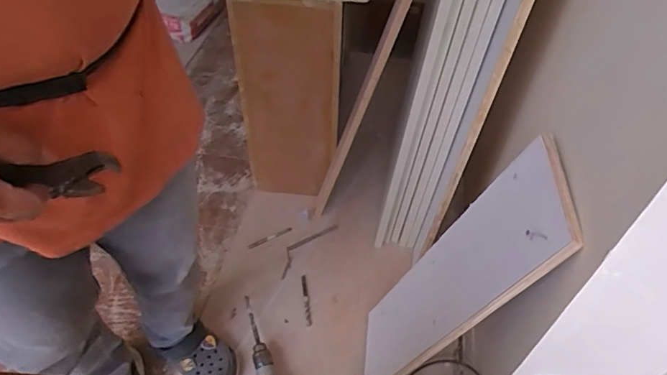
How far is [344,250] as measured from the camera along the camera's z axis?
1273 mm

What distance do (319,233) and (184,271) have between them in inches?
23.64

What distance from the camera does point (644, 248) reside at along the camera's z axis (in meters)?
0.478

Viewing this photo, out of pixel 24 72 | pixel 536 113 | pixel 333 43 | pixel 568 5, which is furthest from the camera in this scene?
pixel 333 43

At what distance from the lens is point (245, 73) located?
1.135 meters

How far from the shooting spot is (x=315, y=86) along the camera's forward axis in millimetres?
1137

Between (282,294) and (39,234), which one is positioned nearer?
(39,234)

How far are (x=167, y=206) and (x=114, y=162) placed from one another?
22.7 centimetres

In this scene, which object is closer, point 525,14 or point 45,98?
point 45,98

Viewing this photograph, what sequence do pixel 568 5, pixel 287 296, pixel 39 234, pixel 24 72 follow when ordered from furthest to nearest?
1. pixel 287 296
2. pixel 568 5
3. pixel 39 234
4. pixel 24 72

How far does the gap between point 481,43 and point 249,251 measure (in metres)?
0.778

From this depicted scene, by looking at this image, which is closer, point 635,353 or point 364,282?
point 635,353

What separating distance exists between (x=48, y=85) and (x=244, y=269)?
0.884 m

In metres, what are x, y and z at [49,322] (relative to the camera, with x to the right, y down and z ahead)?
(-0.338, 0.163, 0.568)

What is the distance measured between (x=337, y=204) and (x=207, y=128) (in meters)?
0.545

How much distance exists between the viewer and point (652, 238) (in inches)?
18.34

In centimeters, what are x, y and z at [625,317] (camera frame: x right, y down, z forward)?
(37.4, 16.6, 57.1)

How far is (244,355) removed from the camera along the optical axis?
105.6cm

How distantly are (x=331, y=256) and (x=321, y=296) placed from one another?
124 millimetres

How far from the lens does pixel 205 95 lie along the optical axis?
1.700 meters

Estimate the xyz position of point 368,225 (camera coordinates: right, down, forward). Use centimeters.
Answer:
(10.1, 11.1, 132.3)

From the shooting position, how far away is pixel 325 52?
41.65 inches

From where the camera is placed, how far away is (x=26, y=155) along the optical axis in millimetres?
385
